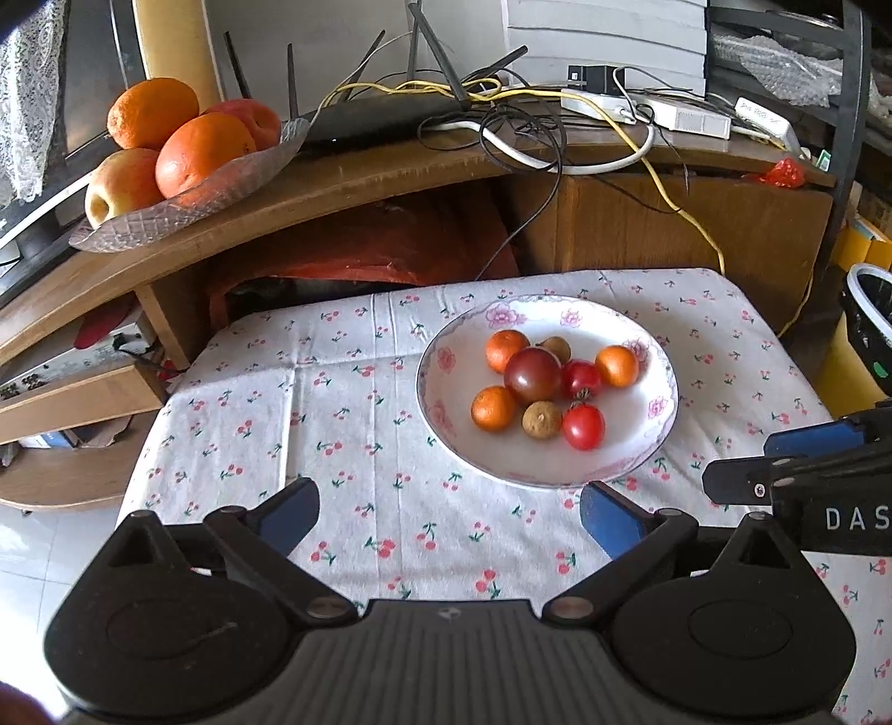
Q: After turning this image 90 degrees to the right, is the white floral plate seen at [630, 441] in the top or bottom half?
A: bottom
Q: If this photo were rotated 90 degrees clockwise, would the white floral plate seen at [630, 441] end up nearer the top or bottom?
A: bottom
